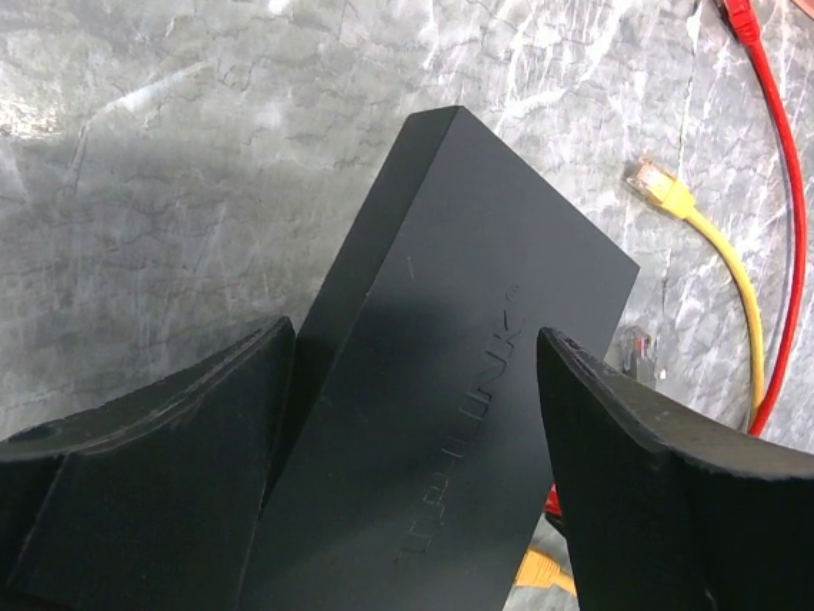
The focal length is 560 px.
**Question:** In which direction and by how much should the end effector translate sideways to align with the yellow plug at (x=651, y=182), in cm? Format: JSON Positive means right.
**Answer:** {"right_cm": 9.4}

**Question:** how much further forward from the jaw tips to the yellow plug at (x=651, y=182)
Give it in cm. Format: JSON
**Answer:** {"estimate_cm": 9.5}

